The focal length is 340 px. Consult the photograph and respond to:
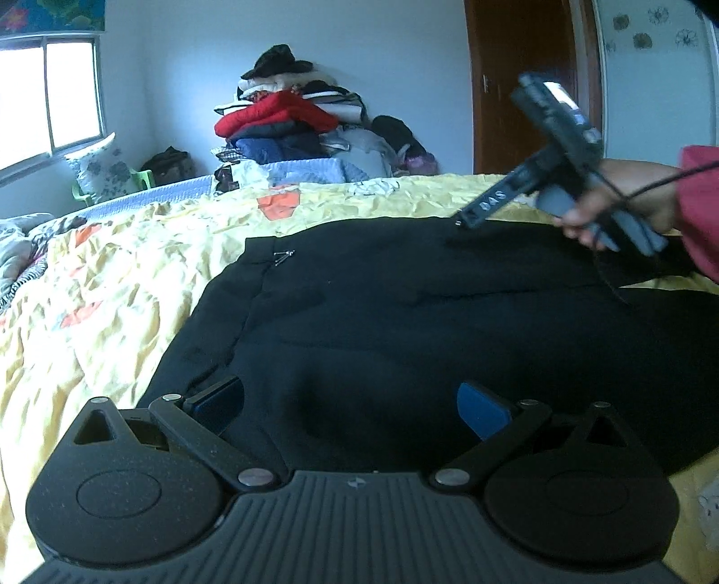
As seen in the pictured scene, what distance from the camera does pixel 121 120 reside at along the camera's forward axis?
1.891 m

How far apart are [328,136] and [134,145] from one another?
66.45 inches

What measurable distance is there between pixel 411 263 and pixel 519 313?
0.114 metres

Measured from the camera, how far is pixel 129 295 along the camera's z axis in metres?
0.326

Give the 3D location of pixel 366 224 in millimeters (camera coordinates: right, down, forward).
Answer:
(11, -92, 399)

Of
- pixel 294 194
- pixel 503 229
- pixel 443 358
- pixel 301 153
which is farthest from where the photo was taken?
pixel 301 153

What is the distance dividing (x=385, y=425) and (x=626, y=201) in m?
0.238

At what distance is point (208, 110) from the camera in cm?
218.5

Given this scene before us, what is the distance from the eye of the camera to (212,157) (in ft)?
7.859

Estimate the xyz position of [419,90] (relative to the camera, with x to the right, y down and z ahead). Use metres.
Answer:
(0.443, -1.521, 2.051)

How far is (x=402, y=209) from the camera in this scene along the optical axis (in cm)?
49.4

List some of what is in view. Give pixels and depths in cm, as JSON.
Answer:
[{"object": "brown door", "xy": [499, 112], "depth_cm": 203.1}, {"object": "small metal clasp", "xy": [284, 256], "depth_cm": 35.5}, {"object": "yellow bedsheet", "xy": [113, 292], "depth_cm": 33.9}]

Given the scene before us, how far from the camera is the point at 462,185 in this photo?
1.939 feet

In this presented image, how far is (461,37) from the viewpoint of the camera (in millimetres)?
1797

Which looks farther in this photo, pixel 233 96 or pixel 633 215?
pixel 233 96

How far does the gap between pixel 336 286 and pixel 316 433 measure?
0.150 metres

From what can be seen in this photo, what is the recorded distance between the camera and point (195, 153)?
237.5 centimetres

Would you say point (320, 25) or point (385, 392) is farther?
point (320, 25)
